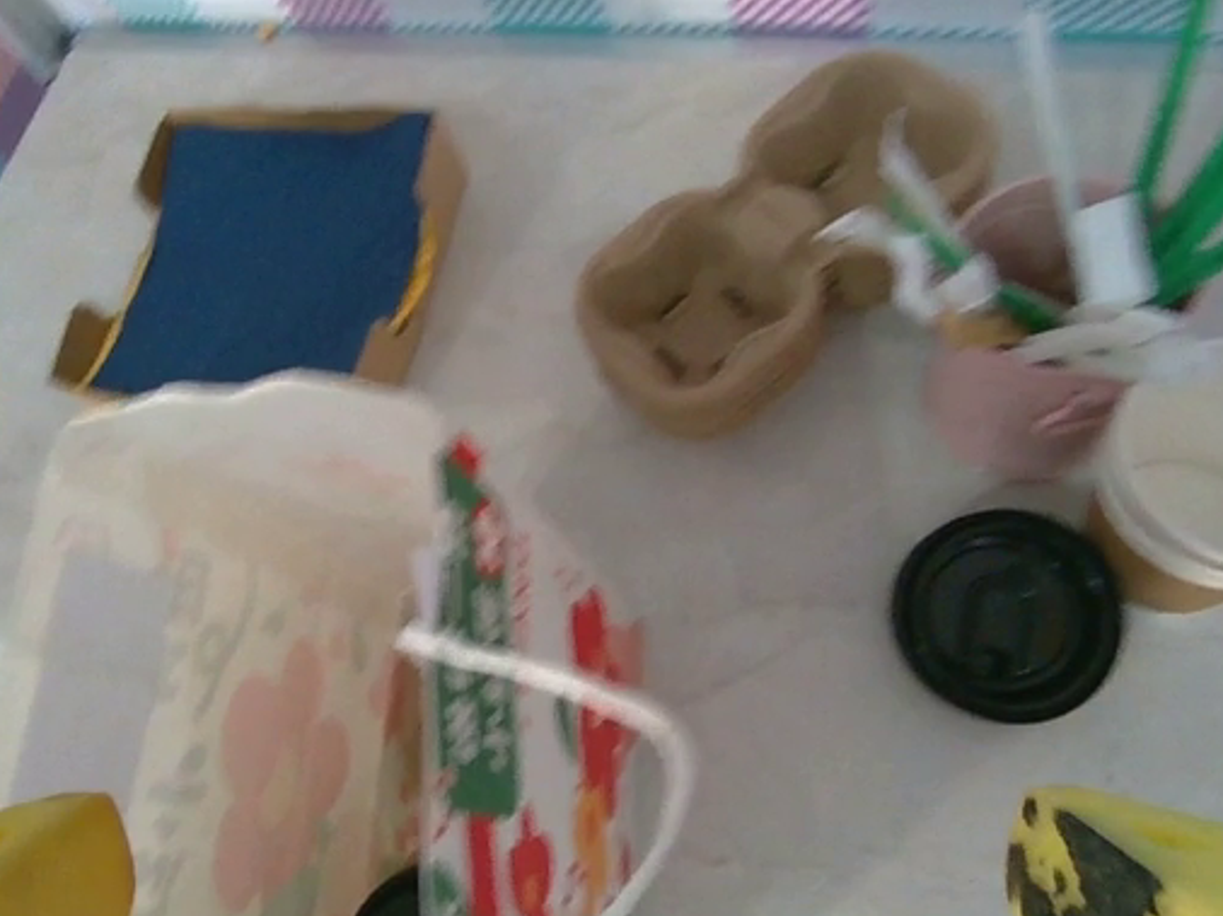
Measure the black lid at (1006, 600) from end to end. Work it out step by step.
Real span ≈ 8.9 cm
Edge pixels: (1006, 511), (1006, 721)
Span in pixels = 721 − 511 = 210 px
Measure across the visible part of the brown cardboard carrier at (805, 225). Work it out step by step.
Real span ≈ 22.0 cm
Edge pixels: (614, 385), (969, 90)
Span in pixels = √((969 − 614)² + (385 − 90)²) = 462 px
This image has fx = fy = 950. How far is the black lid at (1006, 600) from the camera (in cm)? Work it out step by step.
Distance = focal length × real span ÷ span in pixels = 950 × 8.9 ÷ 210 = 40.3 cm
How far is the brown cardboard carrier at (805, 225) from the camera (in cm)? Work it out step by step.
Distance = focal length × real span ÷ span in pixels = 950 × 22.0 ÷ 462 = 45.2 cm
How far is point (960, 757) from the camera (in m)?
0.42
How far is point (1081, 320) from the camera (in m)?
0.30
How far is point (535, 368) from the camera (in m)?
0.56
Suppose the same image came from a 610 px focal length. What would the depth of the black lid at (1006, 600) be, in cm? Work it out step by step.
Distance = focal length × real span ÷ span in pixels = 610 × 8.9 ÷ 210 = 25.9 cm
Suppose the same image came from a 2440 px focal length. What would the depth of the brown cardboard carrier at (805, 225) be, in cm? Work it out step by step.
Distance = focal length × real span ÷ span in pixels = 2440 × 22.0 ÷ 462 = 116.2 cm
